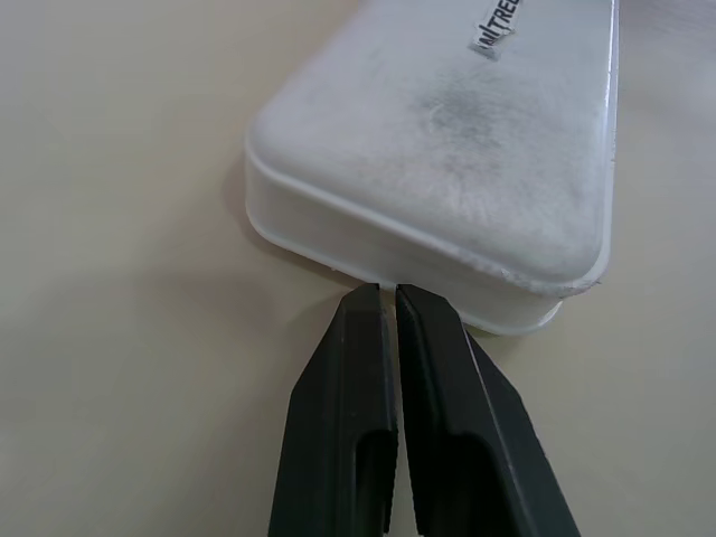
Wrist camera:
Given the surface at 309,308 and the surface at 455,229, the farther one from the lens is the surface at 309,308.
Given the surface at 518,76 and the surface at 408,261, the farther one from the lens is the surface at 518,76.
Taking depth into account, the surface at 477,242 and the surface at 309,308 are 4 centimetres apart.
The camera is separated from the surface at 477,242 by 8 centimetres.
The camera sees the surface at 559,187 at a depth of 9 centimetres.
In camera coordinates, the surface at 267,184 has a depth of 9 centimetres.
